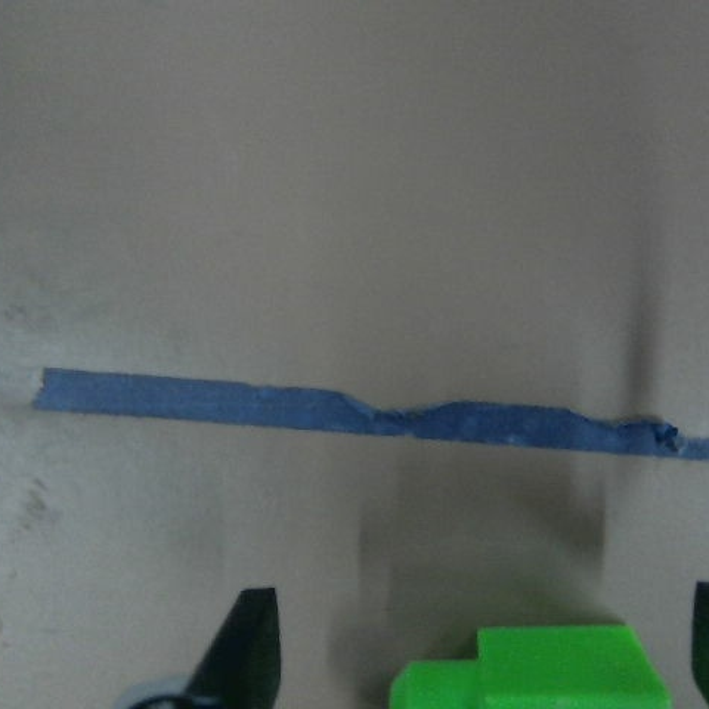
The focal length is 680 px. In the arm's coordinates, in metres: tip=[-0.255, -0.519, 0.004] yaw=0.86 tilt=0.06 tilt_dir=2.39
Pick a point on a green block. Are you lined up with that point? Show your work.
Green block: pixel (581, 665)
Spot straight below the gripper: (481, 593)
Gap right in the picture ≈ 0.021 m
Gap up in the picture ≈ -0.010 m
Picture right, in the arm's axes = (cos(yaw), sin(yaw)) = (cos(0.86), sin(0.86)) = (0.652, 0.758)
Picture up, in the arm's axes = (-sin(yaw), cos(yaw)) = (-0.758, 0.652)
Move = gap right × picture right + gap up × picture up = 0.021 × (0.652, 0.758) + (-0.010) × (-0.758, 0.652) = (0.021, 0.009) m
New position = tip + move = (-0.255, -0.519) + (0.021, 0.009) = (-0.234, -0.510) m
Length of the move = √(0.021² + 0.009²) = 0.023 m
Lined up (within 0.02 m)? 0.023 ≥ 0.02, so no
